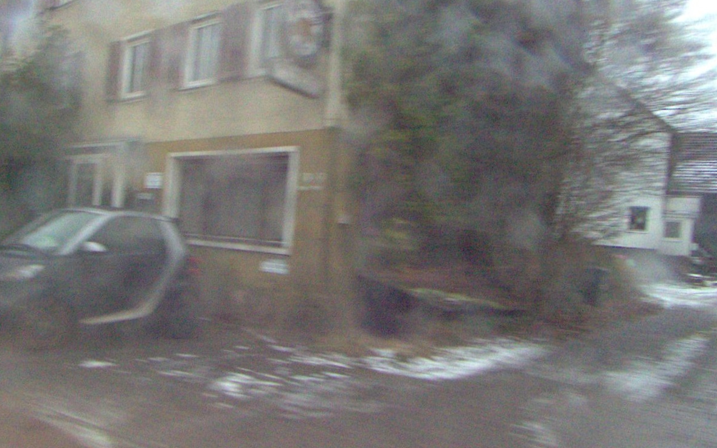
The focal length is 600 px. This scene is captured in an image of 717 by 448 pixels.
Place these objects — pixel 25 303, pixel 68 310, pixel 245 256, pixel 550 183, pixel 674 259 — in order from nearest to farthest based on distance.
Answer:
pixel 25 303 → pixel 68 310 → pixel 245 256 → pixel 550 183 → pixel 674 259

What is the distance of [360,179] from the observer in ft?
29.6

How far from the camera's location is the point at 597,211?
12.9 metres

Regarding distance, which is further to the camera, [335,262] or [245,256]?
[245,256]

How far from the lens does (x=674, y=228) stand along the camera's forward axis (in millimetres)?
37203

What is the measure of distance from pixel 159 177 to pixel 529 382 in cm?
753

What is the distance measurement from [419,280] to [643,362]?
3692mm

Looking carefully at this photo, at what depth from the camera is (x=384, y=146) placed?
9181mm

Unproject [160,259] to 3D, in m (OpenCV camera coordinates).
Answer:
(-2.42, 0.42, 7.11)

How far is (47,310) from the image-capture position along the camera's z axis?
19.3 feet

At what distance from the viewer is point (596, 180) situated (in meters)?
12.7

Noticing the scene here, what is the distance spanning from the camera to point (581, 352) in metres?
9.94

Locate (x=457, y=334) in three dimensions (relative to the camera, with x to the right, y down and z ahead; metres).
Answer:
(1.35, 1.47, 8.43)

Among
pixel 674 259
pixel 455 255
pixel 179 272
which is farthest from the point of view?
pixel 674 259

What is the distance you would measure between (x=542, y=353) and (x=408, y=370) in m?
3.03

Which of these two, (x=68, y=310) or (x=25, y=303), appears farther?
(x=68, y=310)

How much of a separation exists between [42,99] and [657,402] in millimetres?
11565

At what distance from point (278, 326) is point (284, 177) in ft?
8.45

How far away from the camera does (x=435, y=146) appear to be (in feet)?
32.1

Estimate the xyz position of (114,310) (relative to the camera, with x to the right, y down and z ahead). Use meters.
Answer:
(-2.77, 0.94, 6.52)

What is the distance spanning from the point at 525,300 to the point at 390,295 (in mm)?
2902

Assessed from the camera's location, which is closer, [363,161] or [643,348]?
[363,161]

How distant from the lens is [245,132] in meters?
9.87
